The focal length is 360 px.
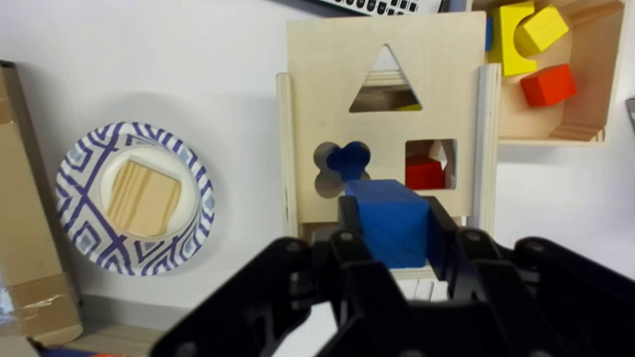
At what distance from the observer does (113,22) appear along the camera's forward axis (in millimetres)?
349

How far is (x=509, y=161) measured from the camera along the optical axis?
1.219 feet

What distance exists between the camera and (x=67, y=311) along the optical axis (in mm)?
338

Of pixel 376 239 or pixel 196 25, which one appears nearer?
pixel 376 239

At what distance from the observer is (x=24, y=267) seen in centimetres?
32.1

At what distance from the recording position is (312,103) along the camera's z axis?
0.24 metres

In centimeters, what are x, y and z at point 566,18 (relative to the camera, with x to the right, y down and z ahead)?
(23.2, -15.1, 34.3)

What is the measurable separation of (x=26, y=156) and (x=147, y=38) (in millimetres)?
150

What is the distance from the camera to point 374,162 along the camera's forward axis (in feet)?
0.80

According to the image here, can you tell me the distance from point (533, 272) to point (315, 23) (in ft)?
0.61

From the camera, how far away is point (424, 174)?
0.27 meters

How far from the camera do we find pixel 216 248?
392 mm

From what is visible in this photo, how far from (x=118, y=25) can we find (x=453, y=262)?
14.69 inches

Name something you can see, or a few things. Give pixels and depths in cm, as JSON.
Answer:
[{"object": "patterned plate", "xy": [82, 156], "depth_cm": 35.0}, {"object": "blue block", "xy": [394, 238], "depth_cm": 15.3}, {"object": "small wooden tray", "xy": [590, 99], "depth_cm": 32.4}]

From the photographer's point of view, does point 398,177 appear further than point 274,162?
No

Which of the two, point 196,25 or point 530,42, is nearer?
point 530,42

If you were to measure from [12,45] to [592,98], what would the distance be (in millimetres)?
543

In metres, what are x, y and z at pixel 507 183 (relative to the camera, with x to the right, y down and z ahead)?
(0.193, 0.005, 0.375)
